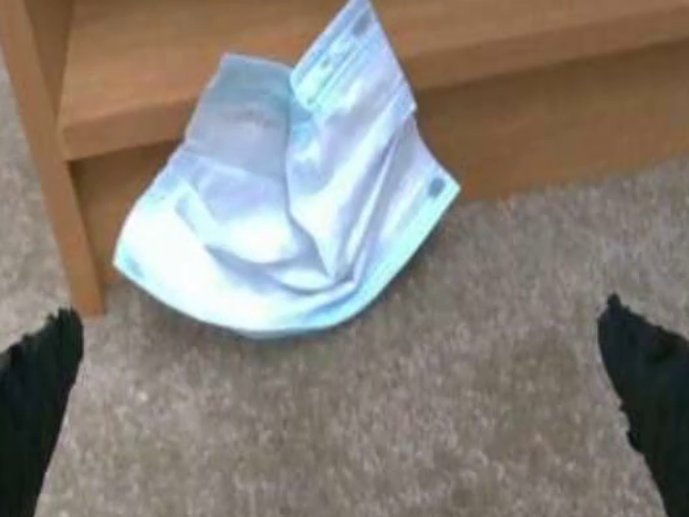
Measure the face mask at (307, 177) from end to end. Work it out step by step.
Real span ≈ 13.4 cm
Edge pixels: (118, 269), (415, 125)
Apparent span = sqrt((415 - 118)^2 + (269 - 125)^2) = 330 px
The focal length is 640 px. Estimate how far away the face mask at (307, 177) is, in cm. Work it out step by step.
Distance = focal length * real span / apparent span = 640 * 13.4 / 330 = 26.0 cm
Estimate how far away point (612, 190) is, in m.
0.32
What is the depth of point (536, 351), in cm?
26.7
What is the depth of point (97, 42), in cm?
29.1
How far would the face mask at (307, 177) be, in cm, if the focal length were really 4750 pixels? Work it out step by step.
Distance = focal length * real span / apparent span = 4750 * 13.4 / 330 = 192.9 cm
